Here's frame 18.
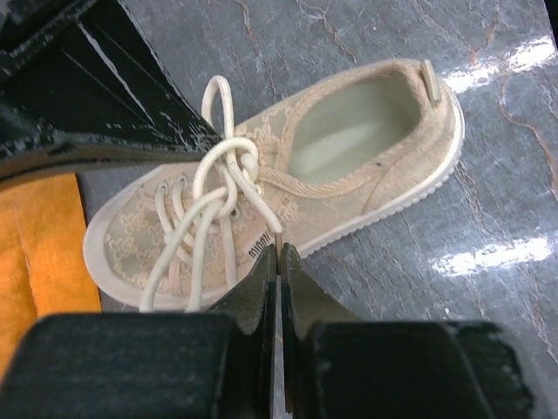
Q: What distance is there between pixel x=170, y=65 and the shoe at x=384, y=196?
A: Around 19.1 centimeters.
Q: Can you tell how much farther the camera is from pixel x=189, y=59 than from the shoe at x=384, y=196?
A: Around 9.0 centimeters.
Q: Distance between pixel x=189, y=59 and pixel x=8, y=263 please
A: Around 20.6 centimeters.
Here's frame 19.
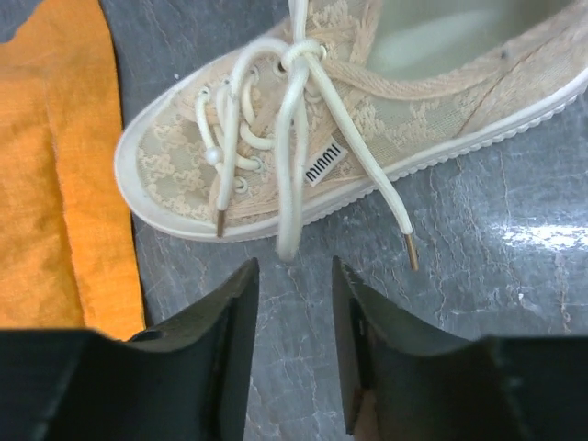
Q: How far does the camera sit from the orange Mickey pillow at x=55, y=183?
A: Around 25.2 centimeters.
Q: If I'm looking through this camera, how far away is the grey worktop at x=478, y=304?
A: Around 19.6 centimeters.
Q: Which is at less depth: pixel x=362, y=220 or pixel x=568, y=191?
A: Pixel x=568, y=191.
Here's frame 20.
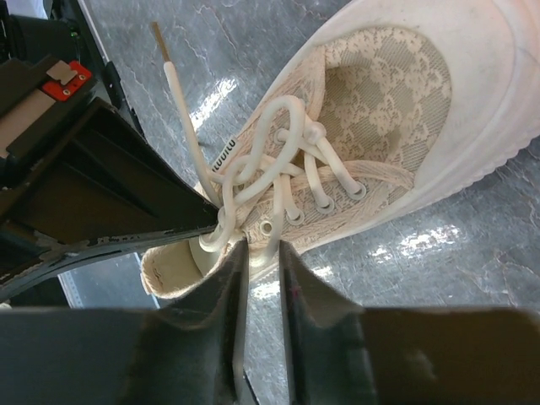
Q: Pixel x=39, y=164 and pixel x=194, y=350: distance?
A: Around 9.7 centimeters.
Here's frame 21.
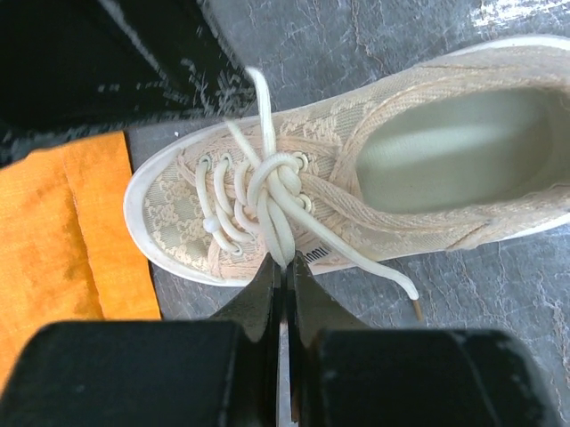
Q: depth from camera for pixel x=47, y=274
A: Around 25.9 centimeters.
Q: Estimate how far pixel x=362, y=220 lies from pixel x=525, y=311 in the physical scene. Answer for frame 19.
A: Around 9.8 centimeters.
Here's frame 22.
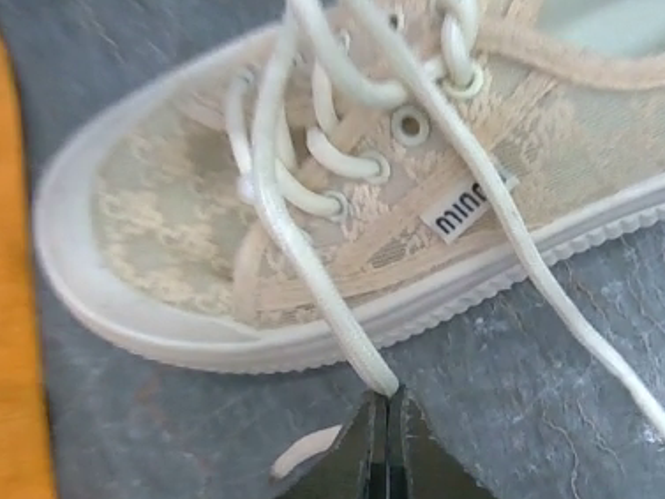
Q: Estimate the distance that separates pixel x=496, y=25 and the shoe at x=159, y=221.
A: Around 11.2 centimeters.
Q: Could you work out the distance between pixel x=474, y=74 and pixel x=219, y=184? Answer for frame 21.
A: Around 11.3 centimeters.
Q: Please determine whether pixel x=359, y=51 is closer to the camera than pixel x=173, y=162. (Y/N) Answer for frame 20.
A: Y.
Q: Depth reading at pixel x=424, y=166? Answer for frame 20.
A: Around 12.5 centimeters.
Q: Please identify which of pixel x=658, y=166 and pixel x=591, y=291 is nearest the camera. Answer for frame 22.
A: Pixel x=658, y=166.
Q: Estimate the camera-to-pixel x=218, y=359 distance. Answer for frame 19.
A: Around 7.5 centimeters.
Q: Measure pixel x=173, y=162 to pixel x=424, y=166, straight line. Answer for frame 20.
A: Around 25.5 centimeters.
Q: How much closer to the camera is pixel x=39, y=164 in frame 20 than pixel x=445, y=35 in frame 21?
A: 4.9 centimeters.
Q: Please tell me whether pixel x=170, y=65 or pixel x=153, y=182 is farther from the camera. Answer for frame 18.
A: Pixel x=170, y=65.
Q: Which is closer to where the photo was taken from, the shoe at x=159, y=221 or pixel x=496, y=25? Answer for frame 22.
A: Pixel x=496, y=25.
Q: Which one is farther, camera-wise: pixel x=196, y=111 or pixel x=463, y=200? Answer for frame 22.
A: Pixel x=196, y=111.
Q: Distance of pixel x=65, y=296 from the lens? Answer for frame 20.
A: Around 76.3 centimeters.
